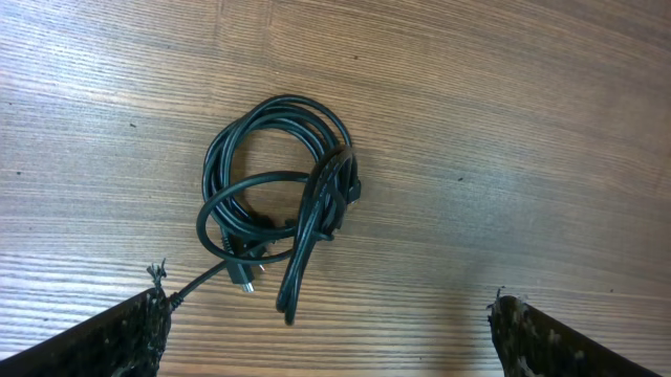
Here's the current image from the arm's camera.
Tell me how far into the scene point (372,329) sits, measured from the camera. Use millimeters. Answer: Point (372,329) sits about 336 millimeters away.
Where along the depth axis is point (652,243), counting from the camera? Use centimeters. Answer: Looks like 39.2 centimeters.
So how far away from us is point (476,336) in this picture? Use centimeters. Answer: Approximately 36.6 centimeters.
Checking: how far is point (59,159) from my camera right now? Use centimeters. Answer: Point (59,159) sits about 24.9 centimeters away.
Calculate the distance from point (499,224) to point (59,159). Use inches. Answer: Around 15.2 inches.
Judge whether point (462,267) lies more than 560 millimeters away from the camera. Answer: No
